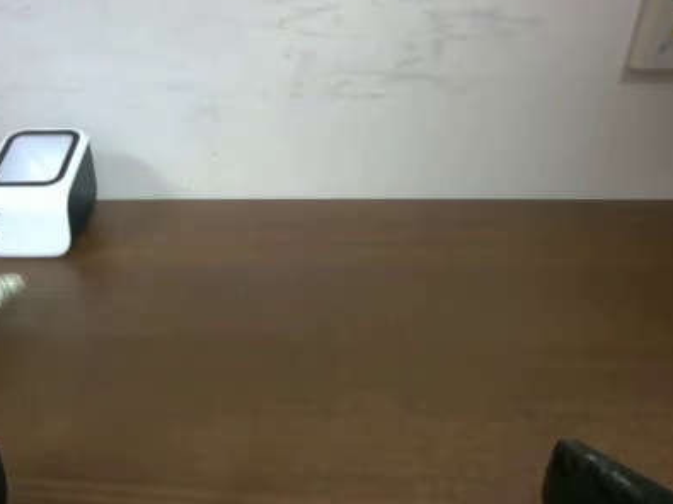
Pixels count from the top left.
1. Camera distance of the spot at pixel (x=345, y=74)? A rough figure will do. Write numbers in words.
Fifty-eight centimetres.
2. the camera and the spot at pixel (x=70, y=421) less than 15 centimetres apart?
Nope.
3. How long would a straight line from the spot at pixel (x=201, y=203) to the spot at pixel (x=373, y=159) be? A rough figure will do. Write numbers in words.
Twenty centimetres.
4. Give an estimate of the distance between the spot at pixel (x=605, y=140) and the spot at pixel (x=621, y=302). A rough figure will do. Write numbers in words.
Twenty-three centimetres.
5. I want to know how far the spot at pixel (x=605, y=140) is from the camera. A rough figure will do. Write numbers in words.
Sixty-four centimetres.
